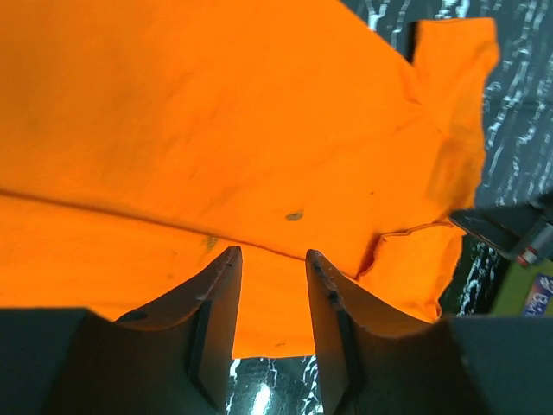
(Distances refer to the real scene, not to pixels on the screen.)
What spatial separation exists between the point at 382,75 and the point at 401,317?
0.312 meters

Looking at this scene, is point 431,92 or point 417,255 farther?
point 417,255

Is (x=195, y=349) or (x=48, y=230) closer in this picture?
(x=195, y=349)

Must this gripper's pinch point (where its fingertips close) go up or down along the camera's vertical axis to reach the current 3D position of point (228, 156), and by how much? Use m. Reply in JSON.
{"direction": "up", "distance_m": 0.060}

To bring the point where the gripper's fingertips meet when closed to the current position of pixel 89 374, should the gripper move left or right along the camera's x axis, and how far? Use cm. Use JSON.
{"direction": "left", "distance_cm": 2.0}

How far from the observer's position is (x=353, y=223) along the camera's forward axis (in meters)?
0.357

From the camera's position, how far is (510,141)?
1.815 ft

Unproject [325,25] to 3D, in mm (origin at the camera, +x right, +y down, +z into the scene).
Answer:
(40, -154, 278)

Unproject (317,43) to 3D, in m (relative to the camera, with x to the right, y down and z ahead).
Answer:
(0.033, -0.139, 0.278)

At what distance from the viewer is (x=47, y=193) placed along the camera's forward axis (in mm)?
194

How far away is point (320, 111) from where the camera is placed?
298mm

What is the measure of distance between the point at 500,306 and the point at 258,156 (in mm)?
595

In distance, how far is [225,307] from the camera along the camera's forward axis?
109mm

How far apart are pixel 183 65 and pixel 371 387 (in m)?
0.221

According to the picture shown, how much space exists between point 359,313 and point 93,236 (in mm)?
193

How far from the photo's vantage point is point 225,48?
235 mm

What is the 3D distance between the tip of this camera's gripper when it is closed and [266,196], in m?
0.139

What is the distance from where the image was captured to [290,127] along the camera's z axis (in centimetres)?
28.2

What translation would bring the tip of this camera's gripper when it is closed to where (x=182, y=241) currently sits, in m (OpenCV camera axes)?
(-0.068, 0.004, 0.100)

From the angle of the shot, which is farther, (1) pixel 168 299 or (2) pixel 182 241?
(2) pixel 182 241

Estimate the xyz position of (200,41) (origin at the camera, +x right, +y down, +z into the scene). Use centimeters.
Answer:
(-5.2, -11.3, 22.4)

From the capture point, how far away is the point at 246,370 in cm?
32.9

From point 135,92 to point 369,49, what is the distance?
22.0cm

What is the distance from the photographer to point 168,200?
0.774ft

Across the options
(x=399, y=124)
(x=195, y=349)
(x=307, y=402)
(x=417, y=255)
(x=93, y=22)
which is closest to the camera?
(x=195, y=349)

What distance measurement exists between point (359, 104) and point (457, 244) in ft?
0.949

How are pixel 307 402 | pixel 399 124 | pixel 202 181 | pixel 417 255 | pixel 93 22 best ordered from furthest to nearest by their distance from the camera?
pixel 417 255 > pixel 307 402 > pixel 399 124 > pixel 202 181 > pixel 93 22
